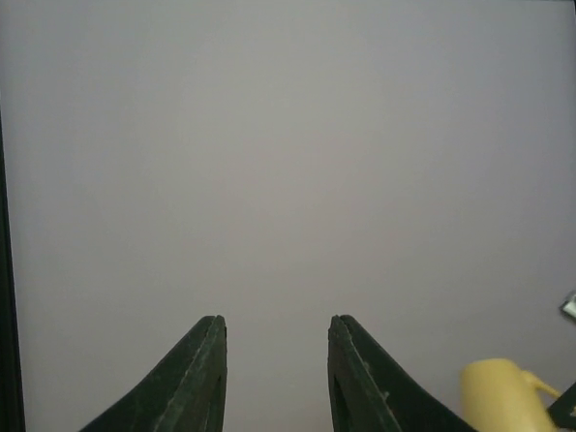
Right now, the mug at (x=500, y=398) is 35 cm from the gripper tips.
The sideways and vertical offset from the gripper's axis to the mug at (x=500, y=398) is 21 cm to the right and 24 cm down.
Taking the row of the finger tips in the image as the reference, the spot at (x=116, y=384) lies below it.
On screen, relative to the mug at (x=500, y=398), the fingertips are higher.
